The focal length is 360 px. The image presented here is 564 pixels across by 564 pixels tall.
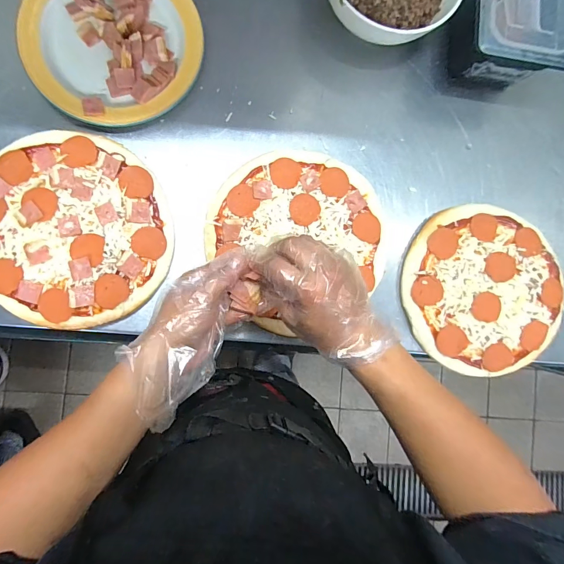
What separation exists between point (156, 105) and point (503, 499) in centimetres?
59.3

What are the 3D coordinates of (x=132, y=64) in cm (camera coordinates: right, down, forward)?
(-21.1, -30.7, 47.7)

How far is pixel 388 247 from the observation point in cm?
55.6

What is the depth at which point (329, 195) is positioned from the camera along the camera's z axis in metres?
0.521

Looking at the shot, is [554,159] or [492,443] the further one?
[554,159]

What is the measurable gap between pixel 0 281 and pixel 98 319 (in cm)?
13.2

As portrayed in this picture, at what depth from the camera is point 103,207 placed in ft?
1.509

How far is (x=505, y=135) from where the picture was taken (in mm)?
595

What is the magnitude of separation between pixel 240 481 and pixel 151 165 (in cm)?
41.7

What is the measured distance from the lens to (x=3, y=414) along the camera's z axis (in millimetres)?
1241

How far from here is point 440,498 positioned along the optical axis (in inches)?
13.57

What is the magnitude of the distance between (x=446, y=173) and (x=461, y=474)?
431mm

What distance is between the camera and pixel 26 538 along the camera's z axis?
27.0 centimetres

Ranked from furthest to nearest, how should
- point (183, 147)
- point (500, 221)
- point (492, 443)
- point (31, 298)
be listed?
point (500, 221), point (183, 147), point (31, 298), point (492, 443)

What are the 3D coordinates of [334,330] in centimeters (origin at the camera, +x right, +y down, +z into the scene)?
(4.6, 4.4, 32.9)

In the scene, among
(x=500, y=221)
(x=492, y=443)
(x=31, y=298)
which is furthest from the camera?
(x=500, y=221)

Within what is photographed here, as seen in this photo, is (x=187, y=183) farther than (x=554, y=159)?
No

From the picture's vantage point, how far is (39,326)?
0.459 m

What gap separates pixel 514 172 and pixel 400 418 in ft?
1.556

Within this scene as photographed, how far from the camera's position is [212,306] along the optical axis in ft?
1.100

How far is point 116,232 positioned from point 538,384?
178.7 cm

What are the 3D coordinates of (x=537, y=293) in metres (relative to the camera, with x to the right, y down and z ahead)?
(0.383, 0.015, 0.567)

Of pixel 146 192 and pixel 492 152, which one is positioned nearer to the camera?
pixel 146 192
